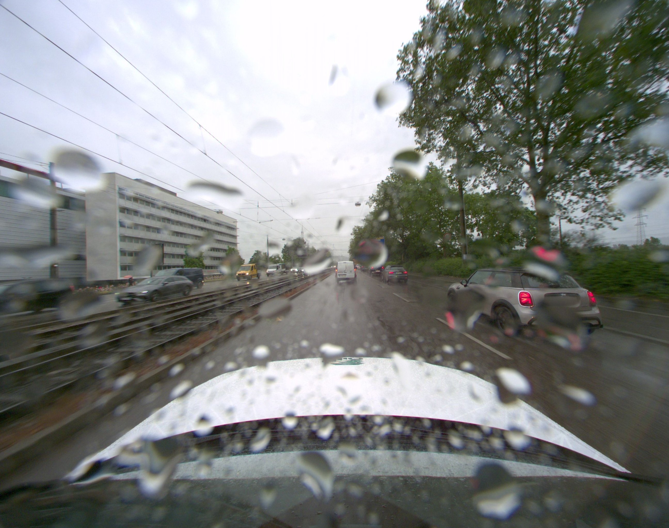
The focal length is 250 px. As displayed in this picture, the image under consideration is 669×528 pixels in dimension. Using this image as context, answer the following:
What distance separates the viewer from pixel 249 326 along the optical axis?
21.1 ft

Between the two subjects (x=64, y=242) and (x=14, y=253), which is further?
(x=64, y=242)

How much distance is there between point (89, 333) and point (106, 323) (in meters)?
1.11

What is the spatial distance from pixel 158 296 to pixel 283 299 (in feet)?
28.9

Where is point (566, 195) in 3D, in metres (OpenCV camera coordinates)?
(14.63, -4.24, 16.11)

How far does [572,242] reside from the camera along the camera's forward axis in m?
13.6

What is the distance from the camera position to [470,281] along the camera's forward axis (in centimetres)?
652

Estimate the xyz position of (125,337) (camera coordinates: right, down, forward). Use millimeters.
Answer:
(-5834, 2006, 6823)

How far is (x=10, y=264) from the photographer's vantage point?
52.2 m

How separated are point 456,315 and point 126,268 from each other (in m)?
76.0

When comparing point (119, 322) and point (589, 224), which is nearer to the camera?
point (119, 322)

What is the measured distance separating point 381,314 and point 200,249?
158 feet

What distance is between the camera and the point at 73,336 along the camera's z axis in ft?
24.0

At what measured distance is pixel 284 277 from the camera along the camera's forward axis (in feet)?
123

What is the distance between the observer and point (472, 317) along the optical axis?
6.63 m

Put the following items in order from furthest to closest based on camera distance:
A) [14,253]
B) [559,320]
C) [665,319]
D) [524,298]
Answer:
[14,253] > [665,319] > [524,298] > [559,320]

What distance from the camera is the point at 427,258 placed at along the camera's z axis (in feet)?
102

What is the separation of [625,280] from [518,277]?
767cm

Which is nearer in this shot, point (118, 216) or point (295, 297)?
point (295, 297)

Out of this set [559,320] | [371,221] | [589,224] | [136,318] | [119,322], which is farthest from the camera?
[371,221]

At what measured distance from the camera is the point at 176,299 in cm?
1436

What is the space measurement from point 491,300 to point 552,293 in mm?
1285

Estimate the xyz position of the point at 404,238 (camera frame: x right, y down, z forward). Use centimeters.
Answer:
(1201, -434, 4612)
